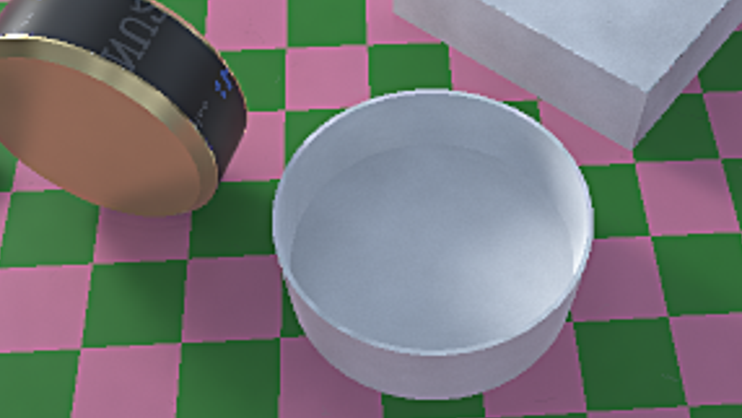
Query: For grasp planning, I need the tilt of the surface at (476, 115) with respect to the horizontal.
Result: around 88°
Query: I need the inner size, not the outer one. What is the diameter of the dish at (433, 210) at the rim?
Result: around 99 millimetres
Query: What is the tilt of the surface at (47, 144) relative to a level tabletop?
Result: around 90°
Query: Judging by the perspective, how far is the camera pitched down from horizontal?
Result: around 55°
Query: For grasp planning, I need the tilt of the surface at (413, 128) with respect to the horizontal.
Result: around 88°
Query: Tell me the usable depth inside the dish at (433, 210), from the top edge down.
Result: around 27 millimetres
